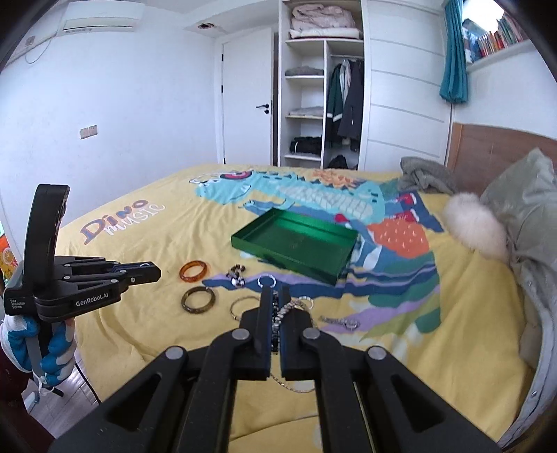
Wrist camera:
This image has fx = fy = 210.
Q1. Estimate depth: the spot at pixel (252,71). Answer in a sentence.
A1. Looking through the camera, the spot at pixel (252,71) is about 187.1 centimetres away.

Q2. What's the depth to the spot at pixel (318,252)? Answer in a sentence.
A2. Seen from the camera, the spot at pixel (318,252) lies at a depth of 56.2 centimetres.

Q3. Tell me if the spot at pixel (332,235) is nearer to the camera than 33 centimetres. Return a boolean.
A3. False

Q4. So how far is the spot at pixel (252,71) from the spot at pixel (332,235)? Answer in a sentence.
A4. The vector from the spot at pixel (252,71) to the spot at pixel (332,235) has a length of 224.0 centimetres.

